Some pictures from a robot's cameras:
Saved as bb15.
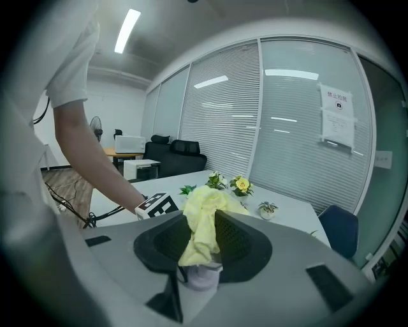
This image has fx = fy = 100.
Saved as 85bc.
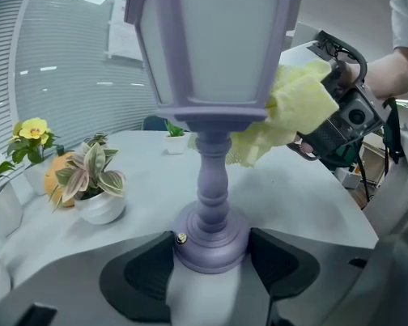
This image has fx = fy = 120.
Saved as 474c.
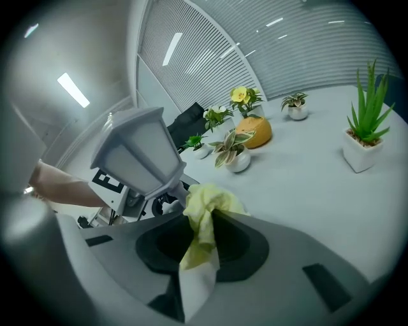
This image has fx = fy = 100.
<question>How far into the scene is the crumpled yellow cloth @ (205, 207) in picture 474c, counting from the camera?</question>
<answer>0.09 m.</answer>
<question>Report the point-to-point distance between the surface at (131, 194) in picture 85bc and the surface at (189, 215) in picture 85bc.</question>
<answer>0.12 m.</answer>
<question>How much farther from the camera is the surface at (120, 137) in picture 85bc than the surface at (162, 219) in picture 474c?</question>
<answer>0.46 m.</answer>
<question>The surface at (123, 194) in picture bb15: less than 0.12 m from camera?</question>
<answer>No.</answer>
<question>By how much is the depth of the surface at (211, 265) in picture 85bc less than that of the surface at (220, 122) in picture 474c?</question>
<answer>0.30 m.</answer>
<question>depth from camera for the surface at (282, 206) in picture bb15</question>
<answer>0.46 m.</answer>
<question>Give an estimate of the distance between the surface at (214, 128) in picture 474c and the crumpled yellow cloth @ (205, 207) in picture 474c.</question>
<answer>0.34 m.</answer>
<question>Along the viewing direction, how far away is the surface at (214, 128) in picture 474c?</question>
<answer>0.38 m.</answer>
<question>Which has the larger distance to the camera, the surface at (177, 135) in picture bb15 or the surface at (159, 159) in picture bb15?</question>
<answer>The surface at (177, 135) in picture bb15.</answer>
